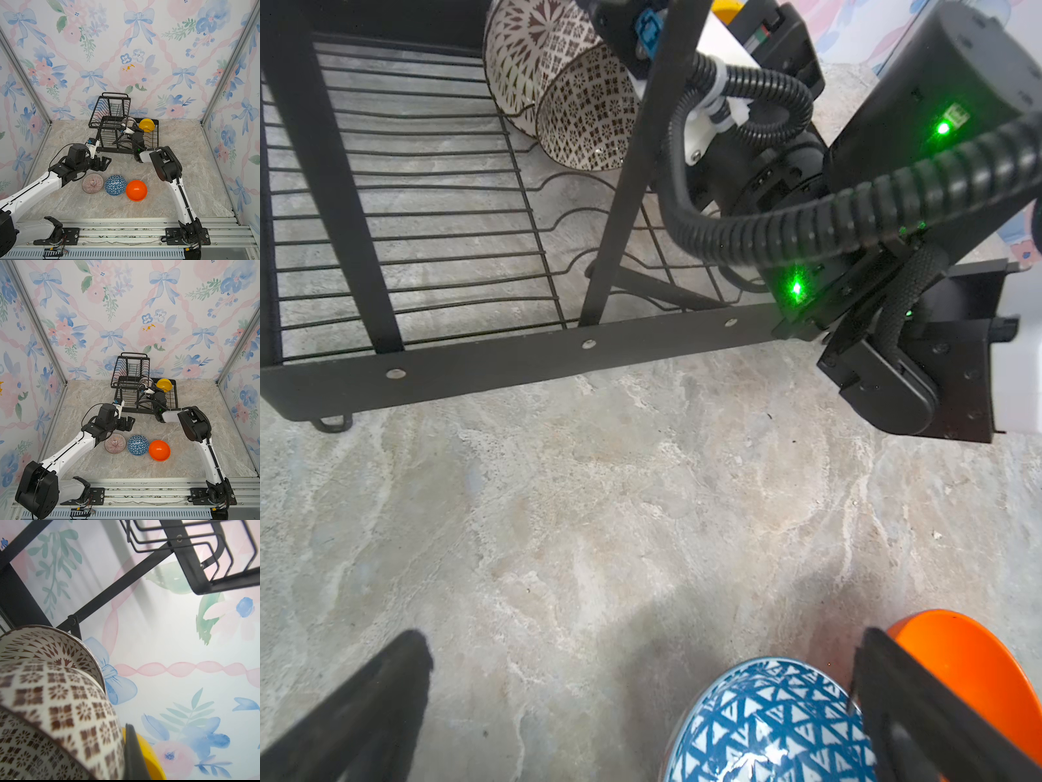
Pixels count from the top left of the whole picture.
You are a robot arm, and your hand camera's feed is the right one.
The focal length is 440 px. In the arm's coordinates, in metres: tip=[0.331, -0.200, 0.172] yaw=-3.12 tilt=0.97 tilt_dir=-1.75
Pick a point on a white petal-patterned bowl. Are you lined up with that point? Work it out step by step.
White petal-patterned bowl: pixel (527, 60)
Where the gripper would land if lowered vertically: (553, 647)
Offset right in the picture: about -0.054 m
Offset up in the picture: about 0.319 m
Picture right, in the arm's axes = (cos(yaw), sin(yaw)) = (cos(-3.12), sin(-3.12)) = (-1.000, -0.022)
Picture up, in the arm's axes = (-sin(yaw), cos(yaw)) = (0.022, -1.000)
Move = offset right * picture right + offset up * picture up = -0.054 * (-1.000, -0.022) + 0.319 * (0.022, -1.000) = (0.061, -0.318) m
New position = tip + move = (0.331, -0.200) + (0.061, -0.318) = (0.392, -0.518) m
Length of the move = sqrt(0.061^2 + (-0.318)^2) = 0.324 m
Lined up (within 0.02 m)? 0.324 >= 0.02, so no
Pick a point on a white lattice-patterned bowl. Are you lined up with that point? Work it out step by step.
White lattice-patterned bowl: pixel (585, 112)
Where the gripper would land if lowered vertically: (553, 647)
Offset right in the picture: about -0.013 m, after correcting for the viewing angle (in raw pixels, the point is right of the landing spot)
Offset up in the picture: about 0.323 m
Picture right, in the arm's axes = (cos(yaw), sin(yaw)) = (cos(-3.12), sin(-3.12)) = (-1.000, -0.022)
Picture up, in the arm's axes = (-sin(yaw), cos(yaw)) = (0.022, -1.000)
Move = offset right * picture right + offset up * picture up = -0.013 * (-1.000, -0.022) + 0.323 * (0.022, -1.000) = (0.020, -0.323) m
New position = tip + move = (0.331, -0.200) + (0.020, -0.323) = (0.351, -0.523) m
Length of the move = sqrt(0.020^2 + (-0.323)^2) = 0.324 m
Lined up (within 0.02 m)? 0.324 >= 0.02, so no
